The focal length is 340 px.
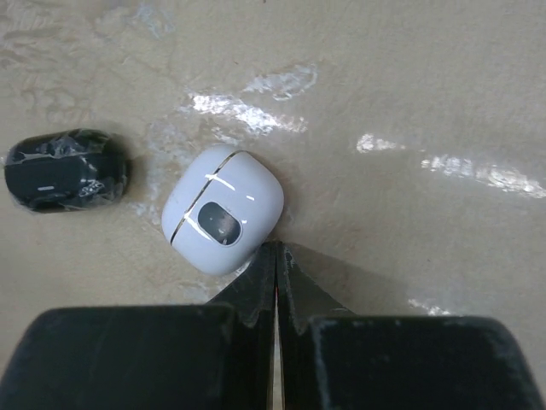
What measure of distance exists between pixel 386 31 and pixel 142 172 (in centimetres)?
12.9

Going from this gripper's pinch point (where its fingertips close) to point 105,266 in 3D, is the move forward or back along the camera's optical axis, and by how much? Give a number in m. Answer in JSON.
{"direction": "forward", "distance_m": 0.033}

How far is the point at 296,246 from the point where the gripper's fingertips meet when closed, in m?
0.009

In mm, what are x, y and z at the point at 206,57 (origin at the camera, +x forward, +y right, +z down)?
(154, -34, -70)

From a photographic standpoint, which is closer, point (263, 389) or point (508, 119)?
point (263, 389)

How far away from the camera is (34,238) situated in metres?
0.196

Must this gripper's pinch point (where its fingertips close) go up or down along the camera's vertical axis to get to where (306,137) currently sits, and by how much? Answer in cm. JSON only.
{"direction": "up", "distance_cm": 4.9}

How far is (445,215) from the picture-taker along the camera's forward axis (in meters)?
0.132

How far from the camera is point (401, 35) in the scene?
130mm

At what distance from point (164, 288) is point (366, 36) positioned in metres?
0.150

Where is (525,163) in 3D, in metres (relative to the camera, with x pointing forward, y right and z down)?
(0.123, 0.091, -0.017)

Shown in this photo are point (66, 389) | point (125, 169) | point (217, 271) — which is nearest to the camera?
point (66, 389)

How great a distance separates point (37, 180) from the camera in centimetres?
15.9

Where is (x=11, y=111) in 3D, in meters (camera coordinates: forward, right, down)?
(0.192, -0.155, -0.057)

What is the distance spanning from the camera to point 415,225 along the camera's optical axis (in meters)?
0.135

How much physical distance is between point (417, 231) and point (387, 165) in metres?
0.029

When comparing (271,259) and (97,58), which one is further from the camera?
(97,58)

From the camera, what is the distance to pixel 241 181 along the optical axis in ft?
0.430

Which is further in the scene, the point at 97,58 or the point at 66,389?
the point at 97,58

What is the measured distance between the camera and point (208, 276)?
165mm

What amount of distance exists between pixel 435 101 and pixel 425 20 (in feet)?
0.102

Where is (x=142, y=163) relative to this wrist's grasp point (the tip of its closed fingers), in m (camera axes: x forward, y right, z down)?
(0.020, -0.068, -0.042)

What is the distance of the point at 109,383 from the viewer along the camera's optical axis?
3.0 cm

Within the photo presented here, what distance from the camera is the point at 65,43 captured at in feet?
0.578

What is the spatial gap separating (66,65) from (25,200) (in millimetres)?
75

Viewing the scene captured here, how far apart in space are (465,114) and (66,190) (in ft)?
0.571

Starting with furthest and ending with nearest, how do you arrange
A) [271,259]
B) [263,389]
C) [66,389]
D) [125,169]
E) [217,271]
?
[125,169], [217,271], [271,259], [263,389], [66,389]
